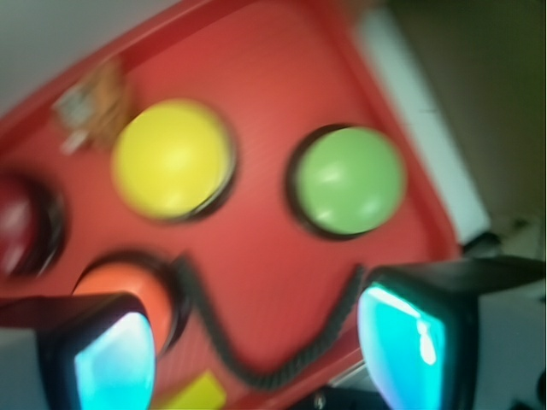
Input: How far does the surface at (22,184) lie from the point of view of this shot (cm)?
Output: 18.9 cm.
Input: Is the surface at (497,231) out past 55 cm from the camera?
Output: No.
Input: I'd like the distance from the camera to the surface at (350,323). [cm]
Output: 22.6 cm.
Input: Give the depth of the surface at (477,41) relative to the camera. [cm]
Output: 16.3 cm.
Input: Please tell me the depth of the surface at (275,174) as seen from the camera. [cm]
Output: 21.8 cm.
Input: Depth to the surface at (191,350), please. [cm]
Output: 21.8 cm.
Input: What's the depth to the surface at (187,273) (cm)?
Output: 21.1 cm.
